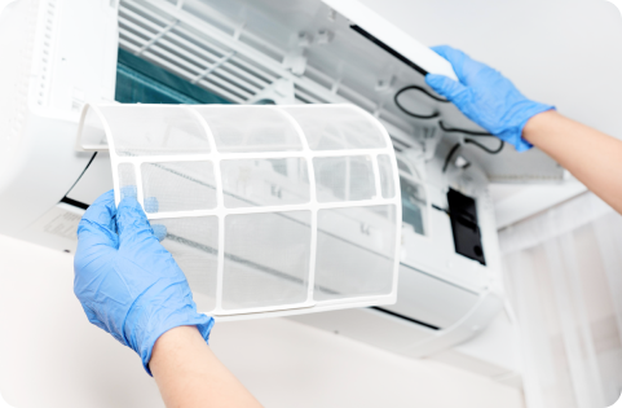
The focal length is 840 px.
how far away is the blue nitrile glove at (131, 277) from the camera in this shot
0.779 m
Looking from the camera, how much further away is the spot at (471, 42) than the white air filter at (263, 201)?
0.378 m
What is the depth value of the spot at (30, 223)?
0.915 m
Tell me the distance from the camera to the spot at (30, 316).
0.954 m
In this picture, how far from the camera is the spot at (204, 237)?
0.823 m
